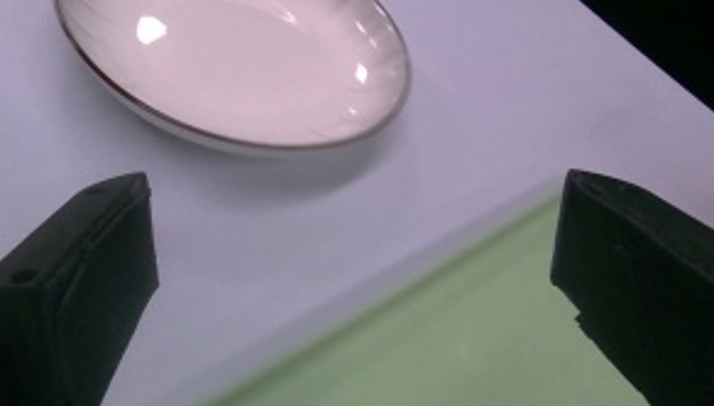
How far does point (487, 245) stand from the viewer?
269 mm

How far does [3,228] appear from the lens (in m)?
0.183

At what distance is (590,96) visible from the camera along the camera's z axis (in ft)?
1.370

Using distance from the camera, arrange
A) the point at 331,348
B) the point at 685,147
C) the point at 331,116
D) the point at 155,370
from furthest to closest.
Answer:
the point at 685,147 > the point at 331,116 > the point at 331,348 > the point at 155,370

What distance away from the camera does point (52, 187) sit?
19.9 cm

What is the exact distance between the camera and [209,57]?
273 millimetres

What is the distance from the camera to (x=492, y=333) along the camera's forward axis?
243mm

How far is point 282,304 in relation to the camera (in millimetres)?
213

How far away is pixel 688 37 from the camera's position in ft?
2.346

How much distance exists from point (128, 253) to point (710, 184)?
43.6cm

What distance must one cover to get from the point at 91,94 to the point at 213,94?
58 millimetres

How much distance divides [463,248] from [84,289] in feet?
0.685

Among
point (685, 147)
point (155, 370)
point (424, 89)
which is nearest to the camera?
point (155, 370)

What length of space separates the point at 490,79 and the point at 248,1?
0.175 m

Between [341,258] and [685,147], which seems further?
[685,147]

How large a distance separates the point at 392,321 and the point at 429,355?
0.064 feet

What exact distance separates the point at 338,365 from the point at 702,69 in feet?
2.285

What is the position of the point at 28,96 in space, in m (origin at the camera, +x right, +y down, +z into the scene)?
(-0.145, -0.047, 0.217)

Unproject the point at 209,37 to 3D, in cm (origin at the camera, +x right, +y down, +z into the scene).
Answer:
(-8.2, -9.2, 28.2)

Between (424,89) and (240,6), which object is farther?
(424,89)

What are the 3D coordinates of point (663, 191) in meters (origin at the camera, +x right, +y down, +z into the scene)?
(0.203, -0.008, 0.375)

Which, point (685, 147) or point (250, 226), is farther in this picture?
point (685, 147)

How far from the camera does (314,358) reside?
20.0cm
